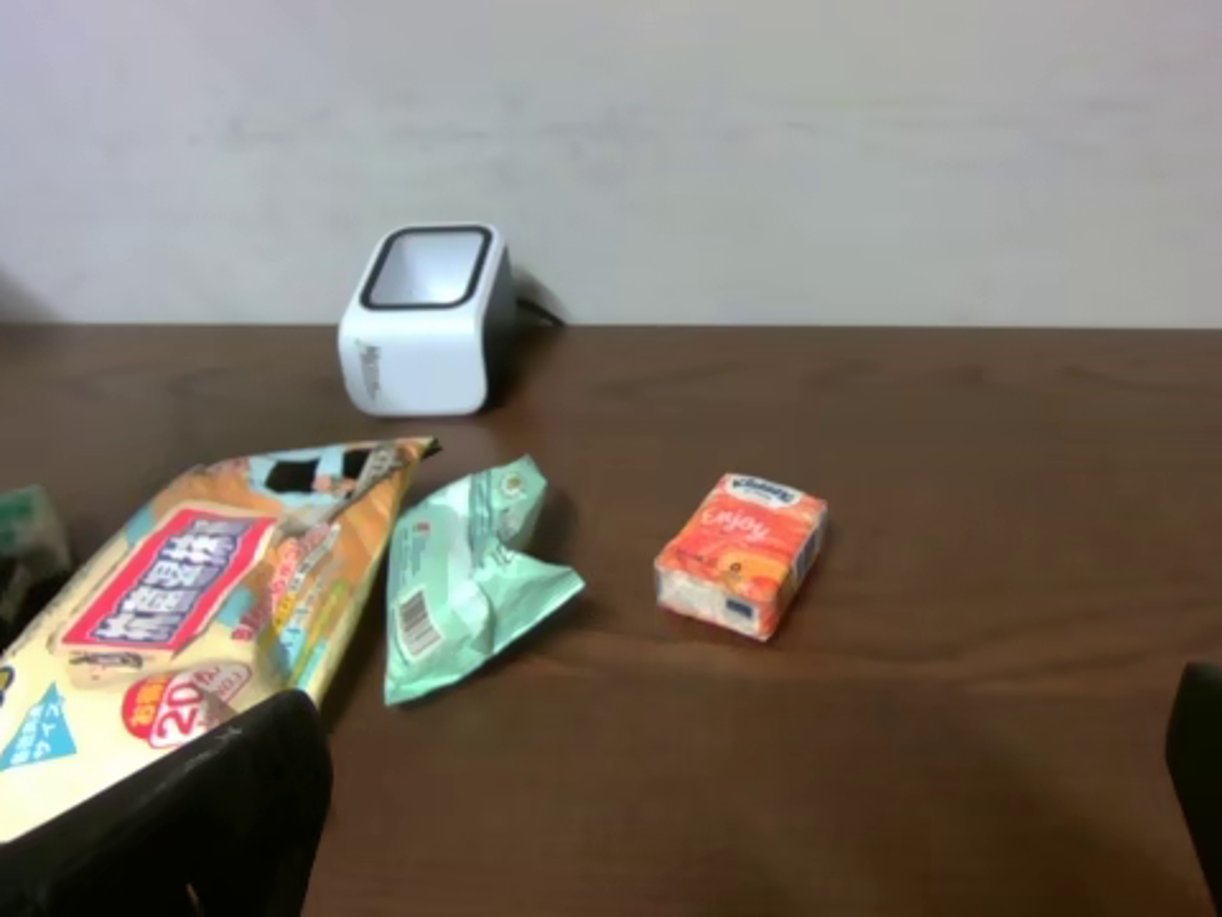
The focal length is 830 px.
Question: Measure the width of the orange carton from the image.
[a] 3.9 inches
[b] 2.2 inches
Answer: [b]

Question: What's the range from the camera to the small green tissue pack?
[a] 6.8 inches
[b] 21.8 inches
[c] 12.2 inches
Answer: [c]

